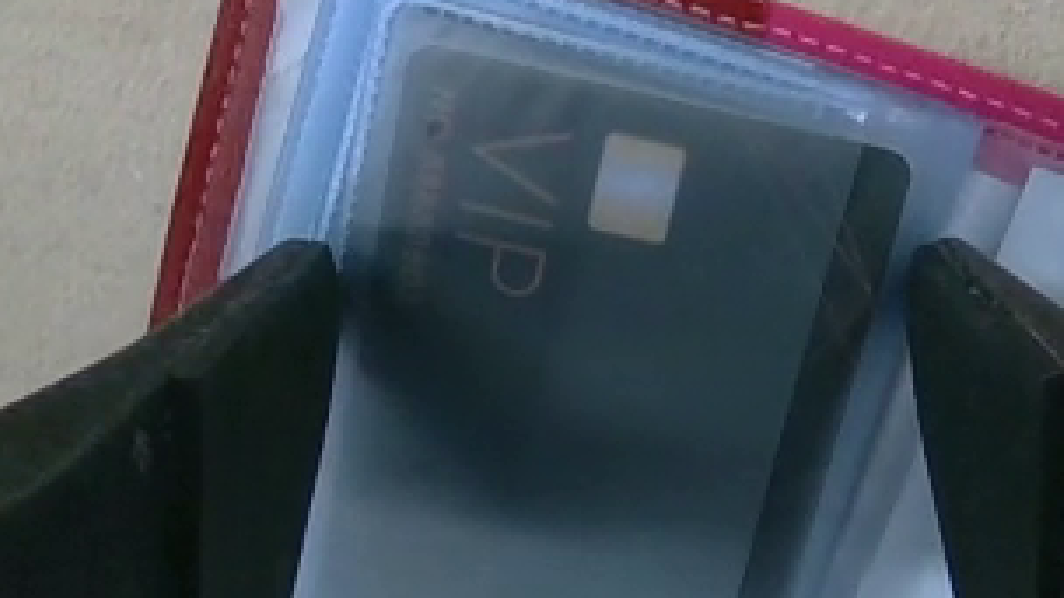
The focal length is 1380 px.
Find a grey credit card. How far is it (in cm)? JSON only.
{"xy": [614, 281], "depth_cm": 14.6}
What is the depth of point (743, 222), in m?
0.14
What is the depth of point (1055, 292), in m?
0.15
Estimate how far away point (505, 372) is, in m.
0.15
